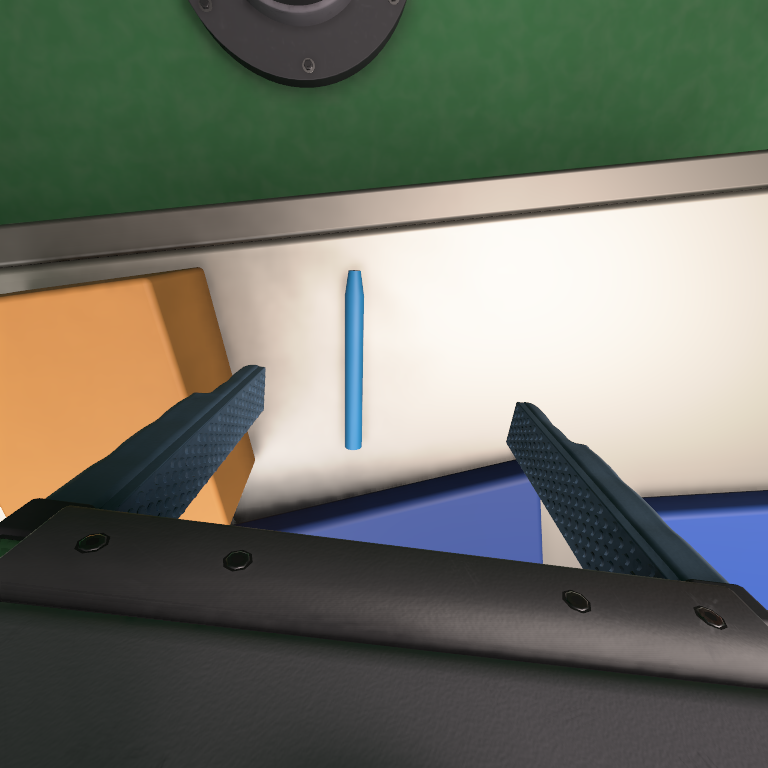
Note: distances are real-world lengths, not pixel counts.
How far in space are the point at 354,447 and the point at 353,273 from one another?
15.5 centimetres

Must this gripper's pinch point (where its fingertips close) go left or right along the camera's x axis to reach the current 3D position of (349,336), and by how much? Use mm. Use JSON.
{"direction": "left", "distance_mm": 32}

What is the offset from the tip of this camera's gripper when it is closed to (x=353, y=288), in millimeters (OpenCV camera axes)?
(-27, -88, 115)

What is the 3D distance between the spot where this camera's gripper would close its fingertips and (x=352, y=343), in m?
0.140

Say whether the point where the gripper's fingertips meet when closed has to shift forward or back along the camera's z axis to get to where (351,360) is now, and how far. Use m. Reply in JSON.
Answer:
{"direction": "forward", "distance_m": 0.134}

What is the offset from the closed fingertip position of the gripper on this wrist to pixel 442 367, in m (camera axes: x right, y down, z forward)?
(0.051, -0.026, 0.161)

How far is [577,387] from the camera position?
1.279 feet

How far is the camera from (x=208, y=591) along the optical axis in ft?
0.200

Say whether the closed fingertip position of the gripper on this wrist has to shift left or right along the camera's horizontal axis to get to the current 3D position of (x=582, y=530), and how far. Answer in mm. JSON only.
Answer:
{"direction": "right", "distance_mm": 62}

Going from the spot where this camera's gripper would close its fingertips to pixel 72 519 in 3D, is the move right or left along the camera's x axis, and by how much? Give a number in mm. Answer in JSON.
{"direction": "left", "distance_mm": 58}

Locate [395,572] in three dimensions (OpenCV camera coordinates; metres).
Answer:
(0.002, 0.033, 0.070)

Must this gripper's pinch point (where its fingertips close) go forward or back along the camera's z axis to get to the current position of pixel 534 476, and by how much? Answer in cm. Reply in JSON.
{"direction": "back", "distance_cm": 3.5}

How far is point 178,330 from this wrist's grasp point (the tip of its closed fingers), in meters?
0.149

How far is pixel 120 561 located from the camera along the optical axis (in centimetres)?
6.4

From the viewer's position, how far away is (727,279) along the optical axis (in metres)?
0.367

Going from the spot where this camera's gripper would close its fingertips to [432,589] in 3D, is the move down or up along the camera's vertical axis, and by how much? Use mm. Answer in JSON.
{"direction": "down", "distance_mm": 23}

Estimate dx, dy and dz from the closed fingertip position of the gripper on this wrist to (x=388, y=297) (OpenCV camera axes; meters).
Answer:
(0.001, -0.085, 0.135)

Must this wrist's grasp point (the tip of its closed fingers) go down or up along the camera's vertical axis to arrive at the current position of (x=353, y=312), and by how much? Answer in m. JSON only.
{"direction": "up", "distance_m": 0.070}
